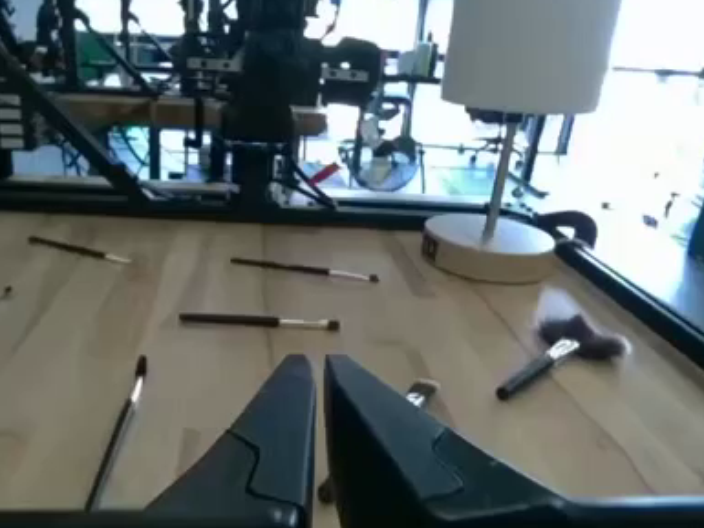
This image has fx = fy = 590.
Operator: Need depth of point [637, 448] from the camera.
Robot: about 39.8 cm
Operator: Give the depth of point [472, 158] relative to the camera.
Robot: about 510.5 cm
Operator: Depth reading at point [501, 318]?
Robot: about 55.8 cm
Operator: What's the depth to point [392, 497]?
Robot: about 6.9 cm
